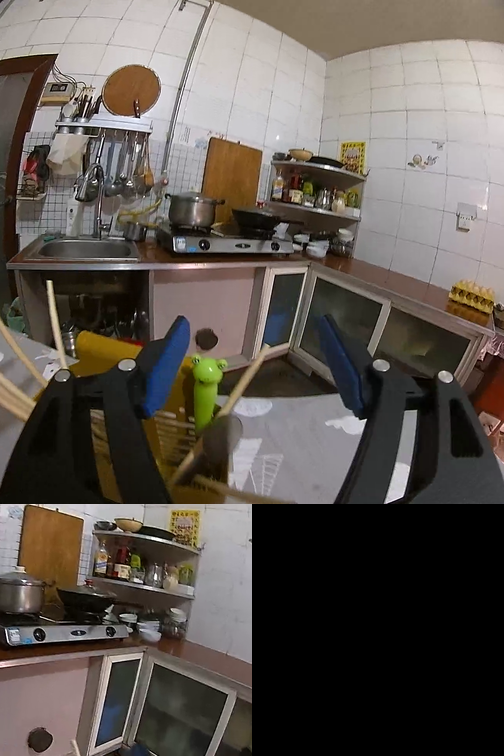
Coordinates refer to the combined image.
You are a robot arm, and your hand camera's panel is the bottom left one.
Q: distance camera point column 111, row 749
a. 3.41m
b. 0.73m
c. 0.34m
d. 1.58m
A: d. 1.58m
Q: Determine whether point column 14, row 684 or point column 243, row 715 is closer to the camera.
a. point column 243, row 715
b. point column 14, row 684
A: b. point column 14, row 684
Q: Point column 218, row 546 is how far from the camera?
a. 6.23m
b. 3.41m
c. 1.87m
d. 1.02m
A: c. 1.87m
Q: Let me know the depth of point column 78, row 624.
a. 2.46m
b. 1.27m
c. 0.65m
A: b. 1.27m
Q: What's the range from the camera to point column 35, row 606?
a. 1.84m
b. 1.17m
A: b. 1.17m
